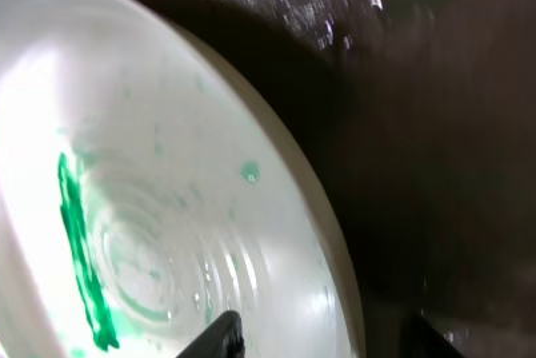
Input: Looking down from my wrist, is the plate at <166, 134> off to my left? Answer yes or no.
Output: Yes
Input: I need the approach-axis distance from the fingertips to the plate at <166, 134>. Answer in a sentence.
Output: The along-axis distance from the fingertips to the plate at <166, 134> works out to 3.6 centimeters.
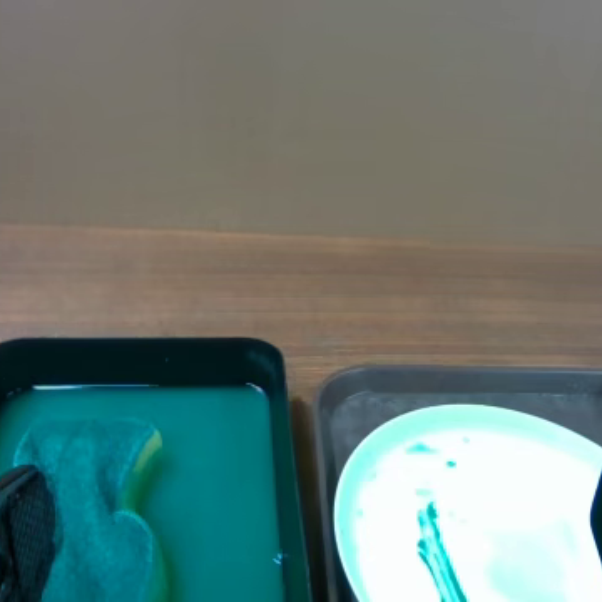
Input: Looking down from my wrist, is the cloth at <89, 485> off to my left? Answer yes or no.
Output: Yes
Input: I need the approach-axis distance from the fingertips to the cloth at <89, 485>. Answer in a sentence.
Output: The along-axis distance from the fingertips to the cloth at <89, 485> works out to 12.1 centimeters.
